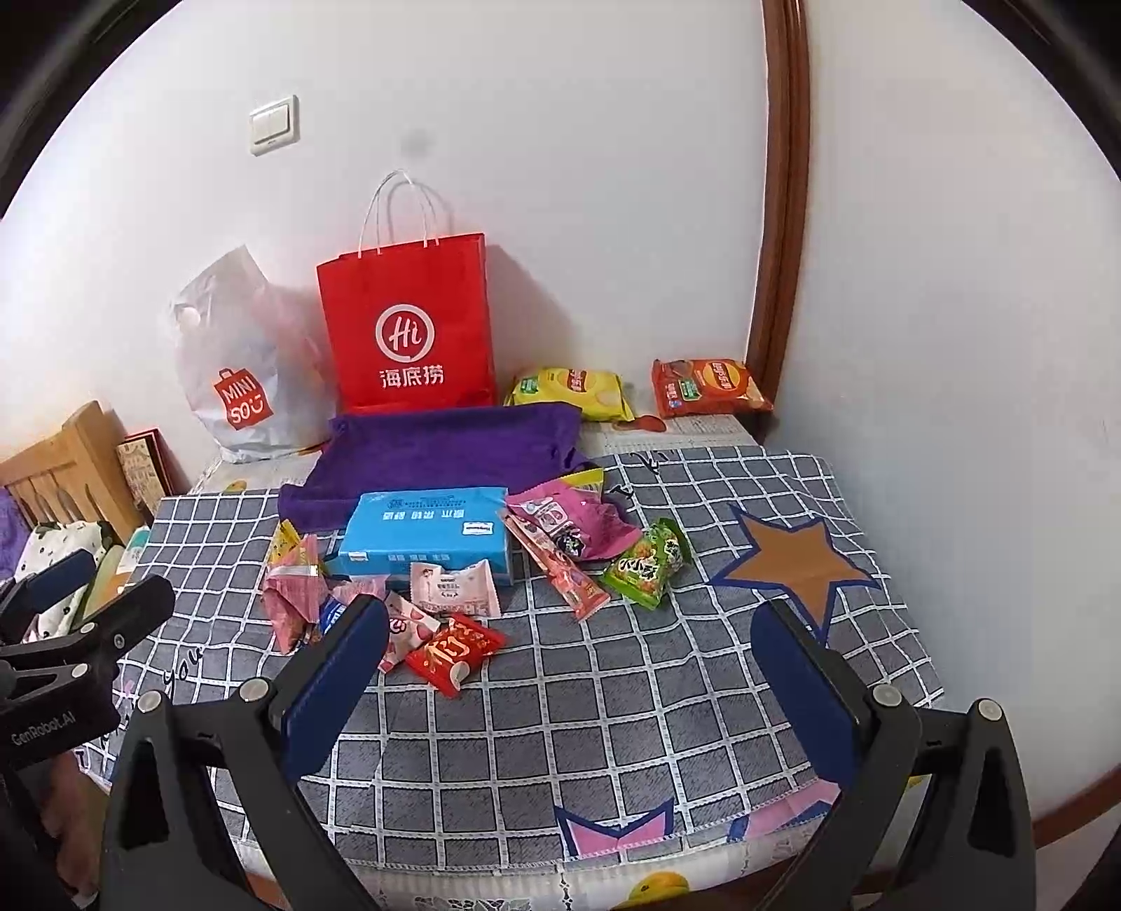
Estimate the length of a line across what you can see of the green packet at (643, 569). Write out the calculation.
Physical size ~ 8.0 cm
Endpoints: (623, 598), (676, 524)
Size in the image = sqrt((676 - 623)**2 + (598 - 524)**2) = 91 px
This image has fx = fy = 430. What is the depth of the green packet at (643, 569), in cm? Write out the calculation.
Distance = focal length * physical size / size in the image = 430 * 8.0 / 91 = 37.8 cm
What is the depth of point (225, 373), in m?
0.460
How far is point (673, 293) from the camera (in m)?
0.651
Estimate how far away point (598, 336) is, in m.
0.683
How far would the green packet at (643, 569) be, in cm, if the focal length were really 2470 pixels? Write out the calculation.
Distance = focal length * physical size / size in the image = 2470 * 8.0 / 91 = 217.1 cm
